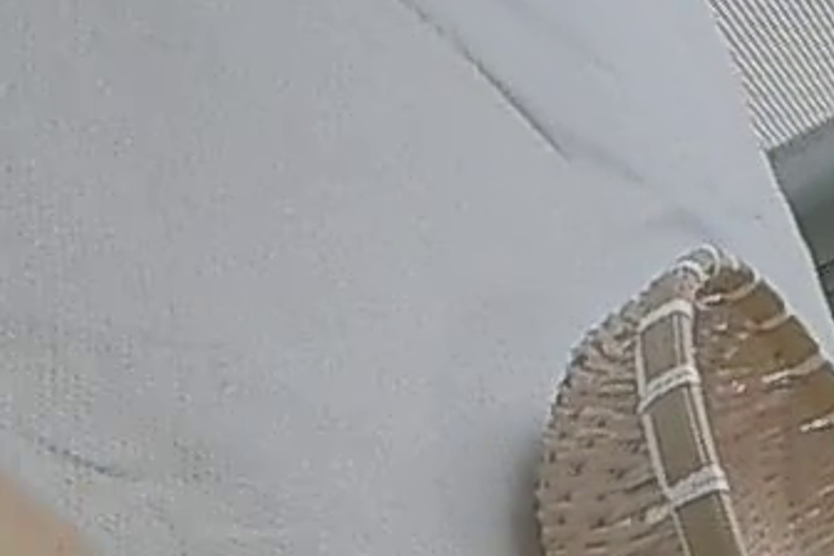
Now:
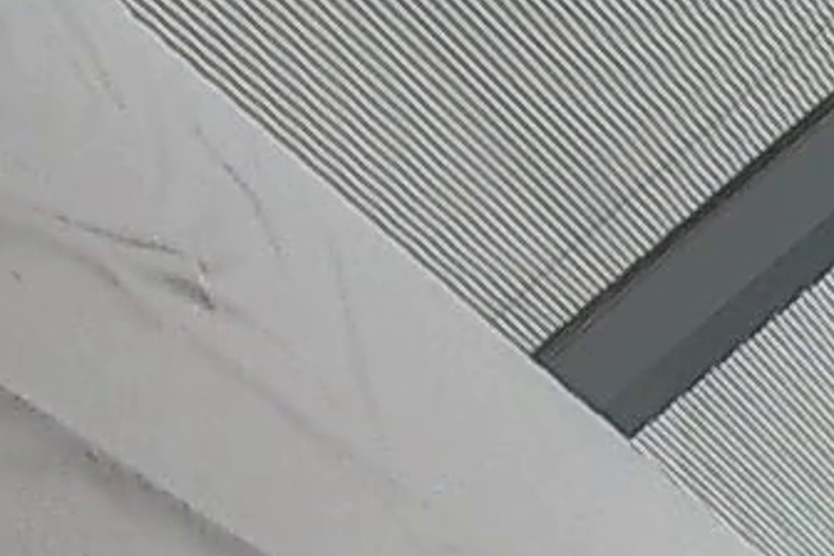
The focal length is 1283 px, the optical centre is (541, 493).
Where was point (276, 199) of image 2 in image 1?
out of view
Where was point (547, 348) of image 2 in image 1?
out of view
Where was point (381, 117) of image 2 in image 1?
out of view
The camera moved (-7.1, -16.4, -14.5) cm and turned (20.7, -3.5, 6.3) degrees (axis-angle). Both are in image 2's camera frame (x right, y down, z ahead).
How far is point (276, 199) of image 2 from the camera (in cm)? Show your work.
Match in image 1: out of view, so can't triangulate
Depth by eye ≈ 99.8 cm
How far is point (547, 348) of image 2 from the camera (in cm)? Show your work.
Match in image 1: out of view, so can't triangulate
Depth by eye ≈ 154.3 cm
